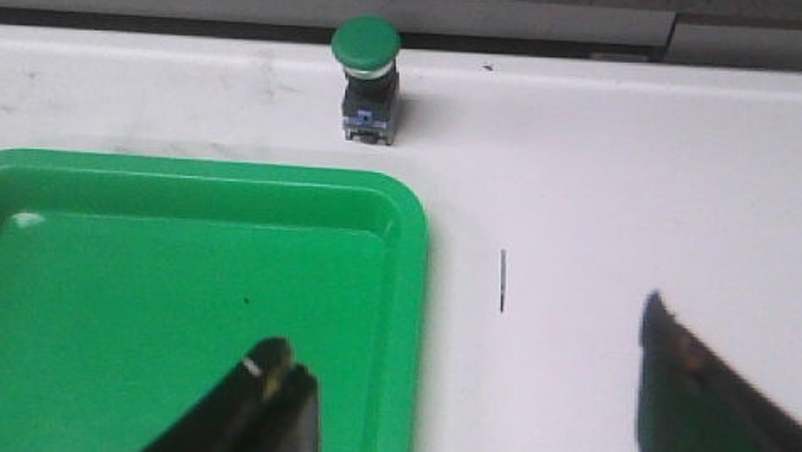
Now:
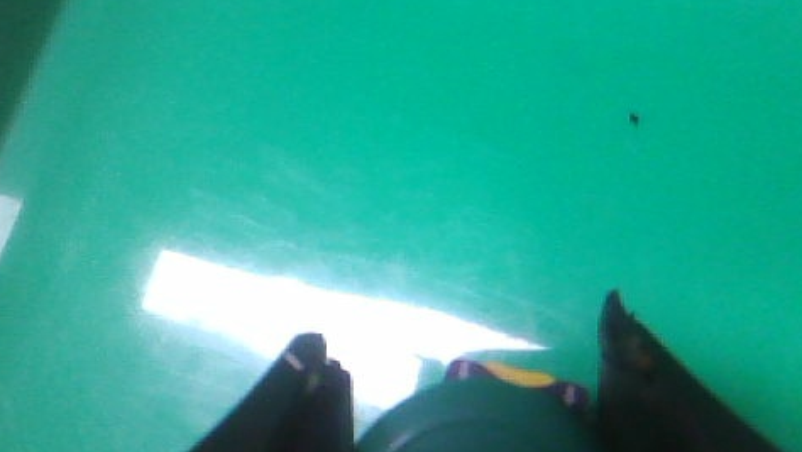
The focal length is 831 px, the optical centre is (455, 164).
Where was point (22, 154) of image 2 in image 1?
out of view
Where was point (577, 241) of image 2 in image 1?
[224, 356]
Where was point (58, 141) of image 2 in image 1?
out of view
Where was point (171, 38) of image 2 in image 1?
[26, 303]
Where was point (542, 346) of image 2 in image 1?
hidden
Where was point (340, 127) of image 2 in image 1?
[112, 328]
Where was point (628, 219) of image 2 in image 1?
[246, 342]
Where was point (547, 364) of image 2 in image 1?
hidden
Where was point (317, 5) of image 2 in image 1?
[98, 277]
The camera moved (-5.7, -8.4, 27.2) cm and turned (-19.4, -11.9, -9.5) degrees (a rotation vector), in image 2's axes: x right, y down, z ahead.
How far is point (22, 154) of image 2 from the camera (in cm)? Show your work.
Match in image 1: out of view, so can't triangulate
Depth by eye ≈ 20.6 cm
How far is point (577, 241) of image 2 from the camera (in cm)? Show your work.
Match in image 1: (224, 356)
Lens distortion: small
Corrected for the turn = (224, 356) rotated by (19.4, 11.9, 9.5) degrees = (401, 45)
Parallax in y = 45 − 241 = -196 px
Pixels from centre = 45 − 164 = -119 px
Depth = (focal length × move down − pixels from centre × move ahead) ÷ parallax = (831 × (-8.4) − (-119) × 27.2) ÷ (-196) = (-6980.4 − (-3236.8)) ÷ (-196) = -3743.6 ÷ (-196) = 19.1 cm
